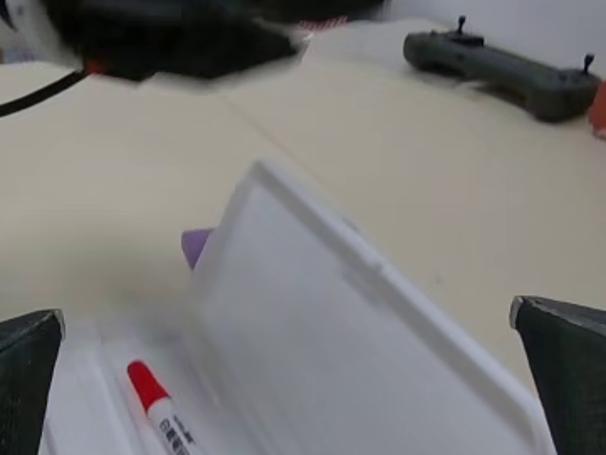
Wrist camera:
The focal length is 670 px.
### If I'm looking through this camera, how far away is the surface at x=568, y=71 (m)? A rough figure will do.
0.69m.

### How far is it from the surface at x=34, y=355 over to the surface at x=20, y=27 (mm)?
209mm.

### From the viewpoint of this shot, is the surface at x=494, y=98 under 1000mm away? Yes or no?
Yes.

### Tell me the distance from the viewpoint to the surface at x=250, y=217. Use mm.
317mm.

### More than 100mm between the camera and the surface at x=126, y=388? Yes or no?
Yes.

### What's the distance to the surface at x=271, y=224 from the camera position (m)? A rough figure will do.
0.30m.

